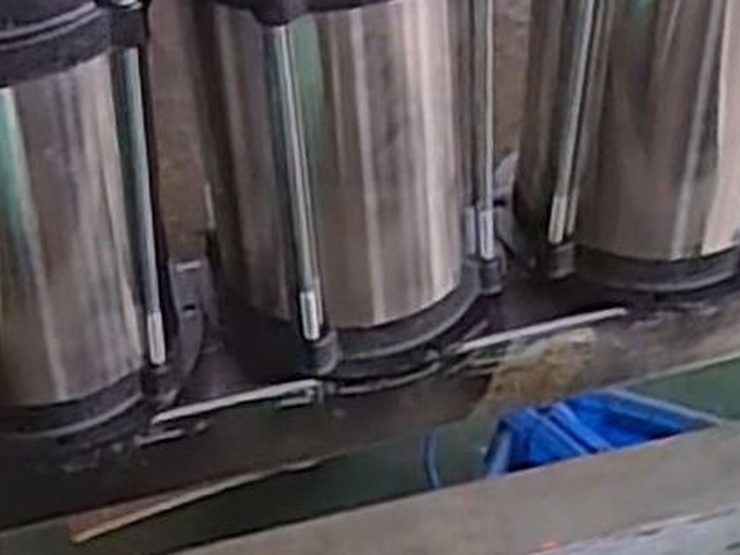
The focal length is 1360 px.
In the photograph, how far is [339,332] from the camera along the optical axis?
0.59 metres

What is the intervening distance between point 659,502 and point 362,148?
18.9 cm

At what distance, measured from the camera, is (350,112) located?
52.5 centimetres

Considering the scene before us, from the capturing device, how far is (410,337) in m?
0.61

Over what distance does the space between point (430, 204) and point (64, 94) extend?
0.548 feet

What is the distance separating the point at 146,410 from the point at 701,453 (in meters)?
0.24

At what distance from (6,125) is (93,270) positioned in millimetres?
86

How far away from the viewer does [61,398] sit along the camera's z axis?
57.7 cm

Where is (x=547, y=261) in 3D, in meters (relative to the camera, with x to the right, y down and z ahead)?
(0.081, -0.008, 0.631)

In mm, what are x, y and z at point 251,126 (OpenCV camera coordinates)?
(-50, -63, 564)

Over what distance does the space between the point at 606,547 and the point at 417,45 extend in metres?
0.22

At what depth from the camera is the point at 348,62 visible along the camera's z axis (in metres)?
0.51

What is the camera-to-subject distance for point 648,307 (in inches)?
25.07

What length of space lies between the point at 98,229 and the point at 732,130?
274 millimetres

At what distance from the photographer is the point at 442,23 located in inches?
20.01

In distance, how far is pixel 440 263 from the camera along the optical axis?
1.936 ft

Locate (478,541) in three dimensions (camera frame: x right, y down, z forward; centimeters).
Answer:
(4.3, 10.5, 55.0)

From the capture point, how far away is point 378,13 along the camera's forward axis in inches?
19.36
